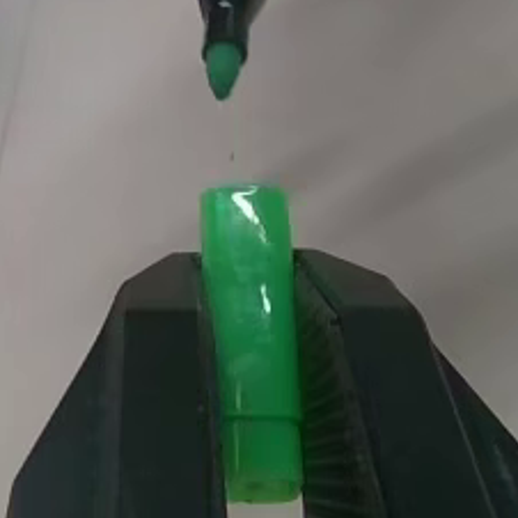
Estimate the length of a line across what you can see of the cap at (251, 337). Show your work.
Real span ~ 3.3 cm
Edge pixels: (242, 185), (262, 503)
Span in pixels = sqrt((262 - 242)**2 + (503 - 185)**2) = 319 px
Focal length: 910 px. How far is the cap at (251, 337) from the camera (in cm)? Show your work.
Distance = focal length * real span / span in pixels = 910 * 3.3 / 319 = 9.4 cm
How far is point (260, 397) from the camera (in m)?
0.09
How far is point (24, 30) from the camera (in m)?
0.51
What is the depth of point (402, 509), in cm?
6.1
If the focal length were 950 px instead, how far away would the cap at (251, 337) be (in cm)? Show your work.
Distance = focal length * real span / span in pixels = 950 * 3.3 / 319 = 9.8 cm
